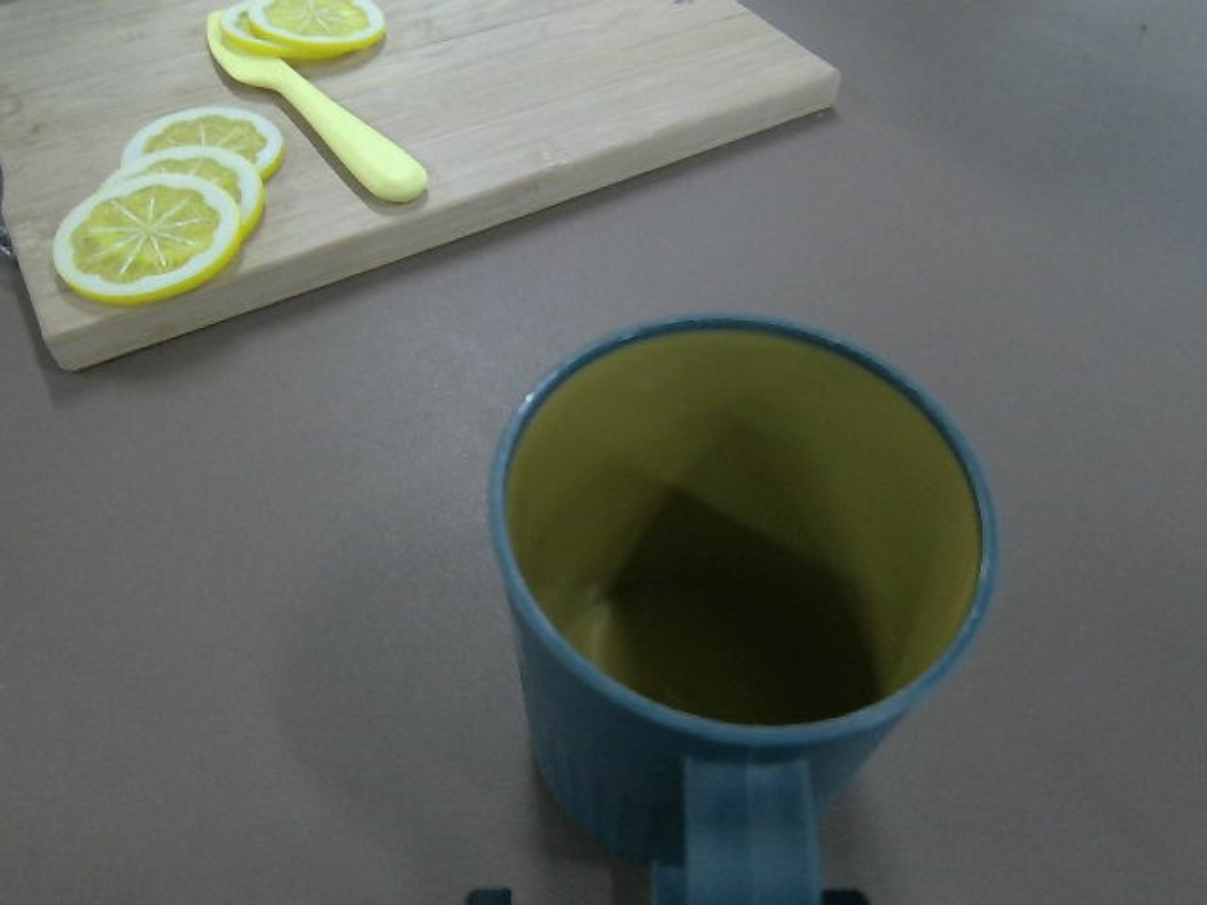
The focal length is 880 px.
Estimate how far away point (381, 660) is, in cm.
22.6
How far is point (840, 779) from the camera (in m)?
0.147
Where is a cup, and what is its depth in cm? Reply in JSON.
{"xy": [744, 517], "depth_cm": 20.5}
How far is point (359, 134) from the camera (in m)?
0.328
